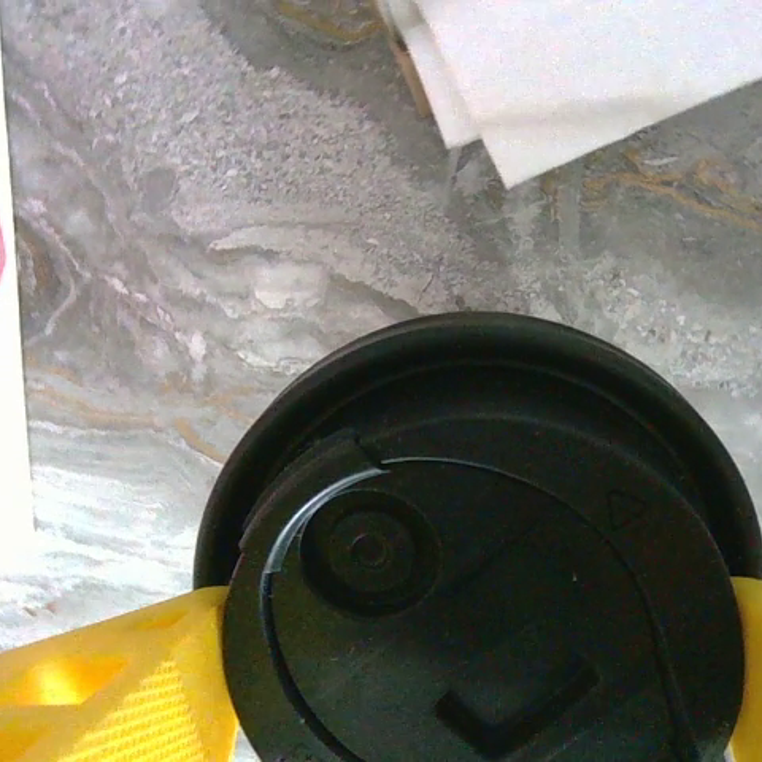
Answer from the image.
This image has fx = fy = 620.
Do you know how far the fingertips are from the round black lid seen at (486, 542)? -> 0.019 m
